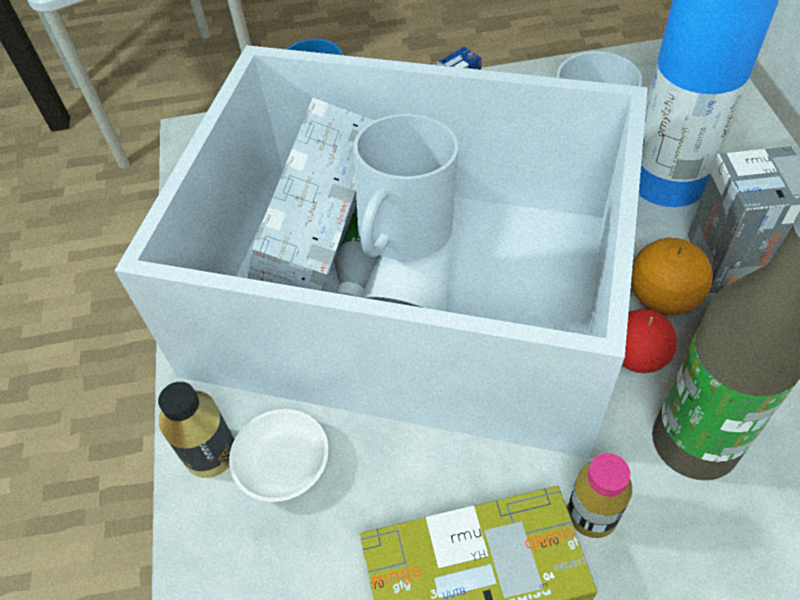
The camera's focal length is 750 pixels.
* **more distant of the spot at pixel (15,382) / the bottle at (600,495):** The spot at pixel (15,382).
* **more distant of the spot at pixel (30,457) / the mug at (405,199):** The spot at pixel (30,457).
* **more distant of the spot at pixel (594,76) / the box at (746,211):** The spot at pixel (594,76).
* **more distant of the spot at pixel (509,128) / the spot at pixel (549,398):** The spot at pixel (509,128).
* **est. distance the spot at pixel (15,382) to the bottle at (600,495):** 1325 millimetres.
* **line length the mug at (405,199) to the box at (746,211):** 305 millimetres.
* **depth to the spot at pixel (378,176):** 610 millimetres.
